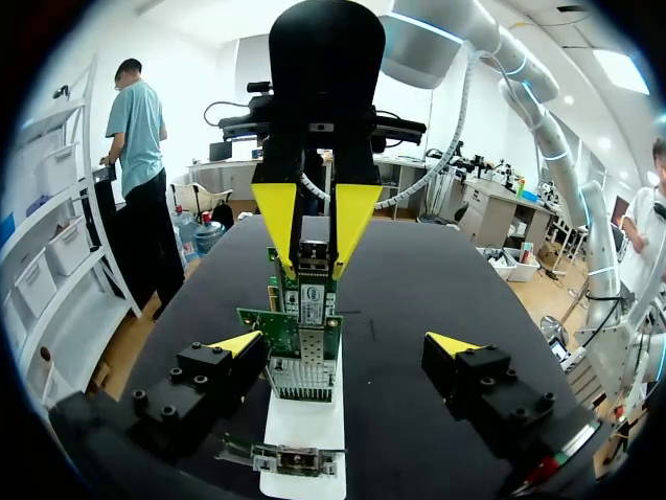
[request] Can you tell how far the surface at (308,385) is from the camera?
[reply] Maybe 15.9 cm.
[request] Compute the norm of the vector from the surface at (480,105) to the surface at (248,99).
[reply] I'd say 316.4 cm.
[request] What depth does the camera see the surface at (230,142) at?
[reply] Maybe 224.4 cm.
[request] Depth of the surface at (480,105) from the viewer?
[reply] Depth: 202.3 cm.
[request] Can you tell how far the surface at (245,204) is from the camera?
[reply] The camera is 294.6 cm from the surface at (245,204).
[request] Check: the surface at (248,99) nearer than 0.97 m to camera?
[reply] No.
